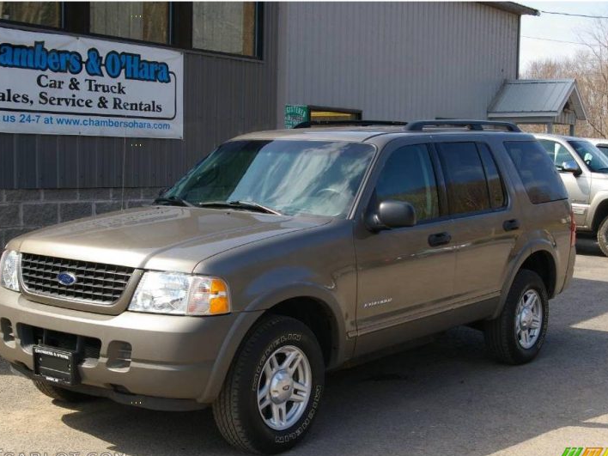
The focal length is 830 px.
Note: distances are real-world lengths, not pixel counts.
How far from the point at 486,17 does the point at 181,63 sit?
1209 centimetres

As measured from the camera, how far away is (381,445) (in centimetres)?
505

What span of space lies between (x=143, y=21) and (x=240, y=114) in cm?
181

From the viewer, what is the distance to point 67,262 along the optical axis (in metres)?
4.81

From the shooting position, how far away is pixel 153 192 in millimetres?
9796

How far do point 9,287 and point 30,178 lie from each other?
354 cm

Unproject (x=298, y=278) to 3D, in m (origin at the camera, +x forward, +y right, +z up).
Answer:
(4.83, -0.03, -0.30)

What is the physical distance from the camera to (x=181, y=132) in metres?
10.1

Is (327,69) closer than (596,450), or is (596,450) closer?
(596,450)

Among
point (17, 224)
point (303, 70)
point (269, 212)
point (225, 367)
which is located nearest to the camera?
point (225, 367)

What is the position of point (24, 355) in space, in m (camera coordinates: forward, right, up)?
(4.81, -1.62, -0.74)

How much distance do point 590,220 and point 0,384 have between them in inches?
432

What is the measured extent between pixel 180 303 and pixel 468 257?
2680 mm

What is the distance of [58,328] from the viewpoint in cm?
463

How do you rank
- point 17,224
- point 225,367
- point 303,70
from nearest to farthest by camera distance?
1. point 225,367
2. point 17,224
3. point 303,70

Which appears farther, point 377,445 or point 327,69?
point 327,69

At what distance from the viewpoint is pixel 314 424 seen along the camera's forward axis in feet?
17.8

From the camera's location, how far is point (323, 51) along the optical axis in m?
14.5

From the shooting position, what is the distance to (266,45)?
36.9 ft

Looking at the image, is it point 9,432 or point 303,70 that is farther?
point 303,70

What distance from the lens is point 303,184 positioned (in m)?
5.70

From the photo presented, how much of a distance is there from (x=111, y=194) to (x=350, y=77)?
23.4ft

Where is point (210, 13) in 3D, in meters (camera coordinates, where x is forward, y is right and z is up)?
(10.59, -1.19, 2.74)
